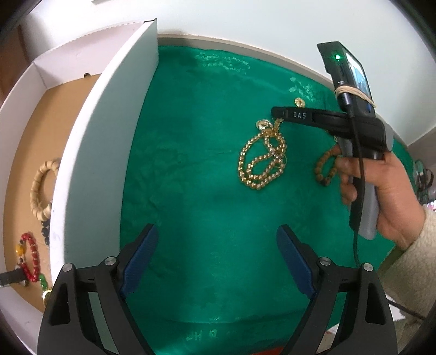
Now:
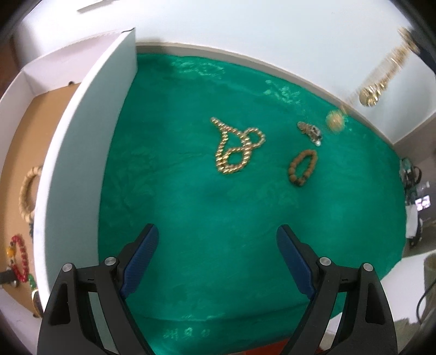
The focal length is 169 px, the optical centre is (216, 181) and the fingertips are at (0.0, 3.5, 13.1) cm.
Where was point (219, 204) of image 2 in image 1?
[250, 204]
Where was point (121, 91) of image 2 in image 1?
[143, 85]
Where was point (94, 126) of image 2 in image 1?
[116, 119]
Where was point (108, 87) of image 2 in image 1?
[131, 79]
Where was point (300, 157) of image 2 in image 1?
[326, 156]
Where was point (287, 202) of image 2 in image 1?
[313, 202]
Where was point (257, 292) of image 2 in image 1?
[284, 293]
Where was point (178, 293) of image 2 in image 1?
[207, 295]
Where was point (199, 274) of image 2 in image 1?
[230, 275]
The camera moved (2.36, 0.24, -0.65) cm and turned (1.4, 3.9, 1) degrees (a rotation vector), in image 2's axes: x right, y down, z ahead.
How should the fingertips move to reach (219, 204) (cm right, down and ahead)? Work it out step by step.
Same point in image 1: (250, 204)
Lens distortion: small
Without the rotation = (250, 204) rotated by (-1.4, -3.9, -1) degrees = (239, 207)
Shift in x = 239 - 219 = 20 px
Pixels from centre = 239 - 216 = 23 px
Depth = (focal length * move right - pixels from centre * move ahead) / shift = (169 * 2.36 - 23 * (-0.65)) / 20 = (398.84 - (-14.95)) / 20 = 413.79 / 20 = 20.7 cm
Right of the camera = (x - centre x) * depth / focal length = (219 - 216) * 20.7 / 169 = 0.4 cm
Down from the camera = (y - centre y) * depth / focal length = (204 - 181) * 20.7 / 169 = 2.8 cm
From the fingertips = (right, down, depth) - fingertips = (0.4, 2.8, 20.7) - (0.0, 3.5, 13.1) = (0.4, -0.7, 7.6) cm
Between the fingers? no
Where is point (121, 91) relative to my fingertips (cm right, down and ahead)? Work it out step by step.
Same point in image 1: (143, 85)
Lens distortion: too large to triangulate
Depth by eye ≈ 19.8 cm
Right of the camera ≈ -14.2 cm
Down from the camera ≈ -13.4 cm
From the fingertips = (right, down, depth) - fingertips = (-14.2, -13.4, 19.8) - (0.0, 3.5, 13.1) = (-14.2, -16.9, 6.7) cm
Between the fingers? no
